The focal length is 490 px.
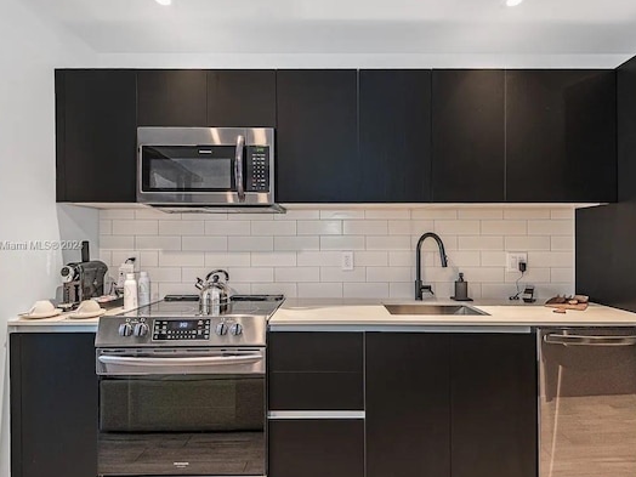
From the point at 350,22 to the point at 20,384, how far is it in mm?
2221

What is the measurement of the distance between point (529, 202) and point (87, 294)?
2.25 m

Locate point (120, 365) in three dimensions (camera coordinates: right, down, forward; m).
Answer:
(-0.84, 0.54, 2.07)

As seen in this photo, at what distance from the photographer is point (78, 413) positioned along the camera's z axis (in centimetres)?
211

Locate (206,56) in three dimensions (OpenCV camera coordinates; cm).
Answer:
(-63, -103, 280)

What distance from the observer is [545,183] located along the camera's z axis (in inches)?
94.8

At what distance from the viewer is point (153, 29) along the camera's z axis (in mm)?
2495

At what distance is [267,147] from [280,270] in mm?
762

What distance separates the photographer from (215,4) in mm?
2227

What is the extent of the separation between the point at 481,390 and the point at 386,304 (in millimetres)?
712

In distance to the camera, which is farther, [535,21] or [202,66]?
[202,66]

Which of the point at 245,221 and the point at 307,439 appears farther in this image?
the point at 245,221

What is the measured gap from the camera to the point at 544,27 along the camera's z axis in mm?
2438

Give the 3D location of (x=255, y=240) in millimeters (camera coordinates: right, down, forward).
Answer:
(-359, 14, 2813)

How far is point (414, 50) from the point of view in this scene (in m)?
2.74

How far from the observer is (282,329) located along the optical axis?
2.12m

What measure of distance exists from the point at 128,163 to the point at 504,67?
2111 mm

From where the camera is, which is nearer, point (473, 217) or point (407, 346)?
point (407, 346)

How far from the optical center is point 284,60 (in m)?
2.80

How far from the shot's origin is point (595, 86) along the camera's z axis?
2412mm

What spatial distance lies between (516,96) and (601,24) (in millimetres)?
530
